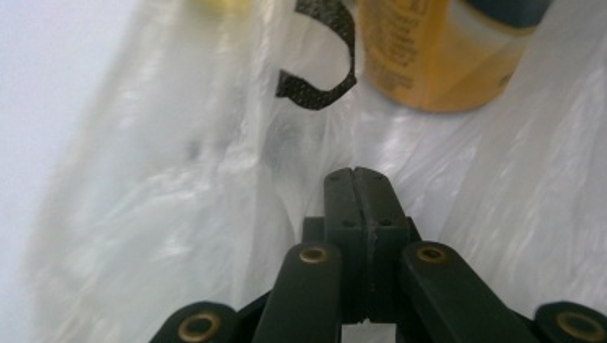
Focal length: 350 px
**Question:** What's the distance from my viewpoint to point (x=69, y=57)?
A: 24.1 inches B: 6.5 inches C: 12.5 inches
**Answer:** B: 6.5 inches

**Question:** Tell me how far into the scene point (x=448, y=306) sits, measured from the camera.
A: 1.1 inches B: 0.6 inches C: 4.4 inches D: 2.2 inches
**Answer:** D: 2.2 inches

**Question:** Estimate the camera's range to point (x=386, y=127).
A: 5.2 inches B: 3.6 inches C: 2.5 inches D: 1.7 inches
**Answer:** A: 5.2 inches

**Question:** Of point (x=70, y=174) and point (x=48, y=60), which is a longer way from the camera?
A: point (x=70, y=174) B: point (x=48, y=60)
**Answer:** B: point (x=48, y=60)

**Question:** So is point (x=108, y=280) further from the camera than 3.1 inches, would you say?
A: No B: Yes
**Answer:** B: Yes

